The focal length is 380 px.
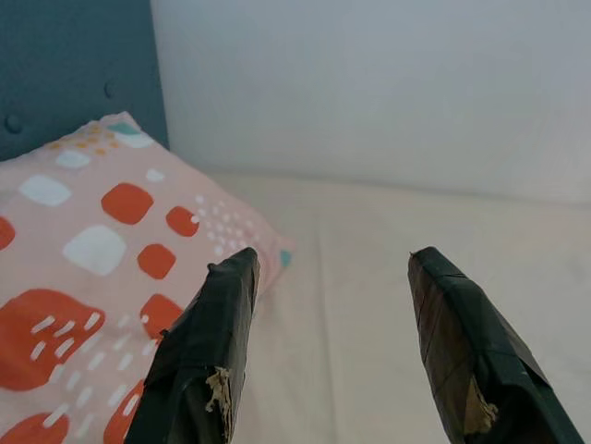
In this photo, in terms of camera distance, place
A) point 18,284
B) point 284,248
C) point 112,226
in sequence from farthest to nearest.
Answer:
1. point 284,248
2. point 112,226
3. point 18,284

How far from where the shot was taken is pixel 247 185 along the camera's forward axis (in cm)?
85.5

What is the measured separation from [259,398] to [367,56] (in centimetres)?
67.4

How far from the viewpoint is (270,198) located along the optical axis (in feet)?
2.667

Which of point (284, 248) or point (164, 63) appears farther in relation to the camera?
point (164, 63)

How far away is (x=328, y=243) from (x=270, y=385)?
1.015 ft

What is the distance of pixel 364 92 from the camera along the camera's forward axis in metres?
0.808

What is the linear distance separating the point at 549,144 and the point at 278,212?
61.4cm

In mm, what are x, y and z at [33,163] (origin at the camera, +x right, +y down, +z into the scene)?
(-268, -56, 382)

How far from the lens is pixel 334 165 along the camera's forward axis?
885 mm

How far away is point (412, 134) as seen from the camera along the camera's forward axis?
2.747 feet

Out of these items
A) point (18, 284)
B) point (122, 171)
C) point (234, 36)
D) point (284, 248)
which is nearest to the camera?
point (18, 284)

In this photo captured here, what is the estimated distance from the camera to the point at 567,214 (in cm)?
85.0

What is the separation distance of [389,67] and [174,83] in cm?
46.8

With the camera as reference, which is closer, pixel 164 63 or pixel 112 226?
pixel 112 226

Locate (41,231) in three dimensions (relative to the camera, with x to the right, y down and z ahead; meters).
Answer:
(-0.215, 0.011, 0.316)

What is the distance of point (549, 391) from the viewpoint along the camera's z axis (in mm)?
61

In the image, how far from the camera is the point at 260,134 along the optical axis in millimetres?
864

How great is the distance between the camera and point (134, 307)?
1.101 feet

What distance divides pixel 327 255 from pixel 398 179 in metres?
0.336

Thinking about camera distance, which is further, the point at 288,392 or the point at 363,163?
the point at 363,163

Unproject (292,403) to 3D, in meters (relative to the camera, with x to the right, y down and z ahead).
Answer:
(-0.004, 0.207, 0.418)

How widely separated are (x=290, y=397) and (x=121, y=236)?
0.834ft
